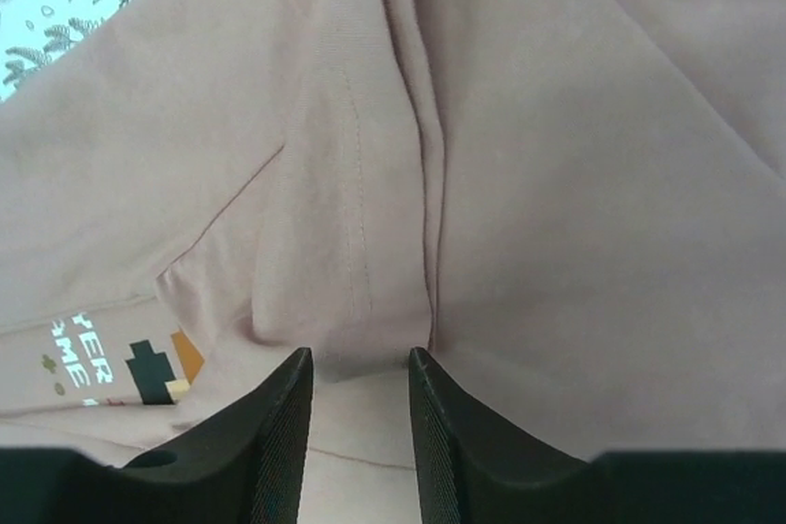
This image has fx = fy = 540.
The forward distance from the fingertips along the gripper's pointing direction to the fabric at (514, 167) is 4 centimetres.
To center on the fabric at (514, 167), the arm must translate right.
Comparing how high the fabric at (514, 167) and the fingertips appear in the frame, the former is higher.
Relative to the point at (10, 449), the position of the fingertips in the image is higher.
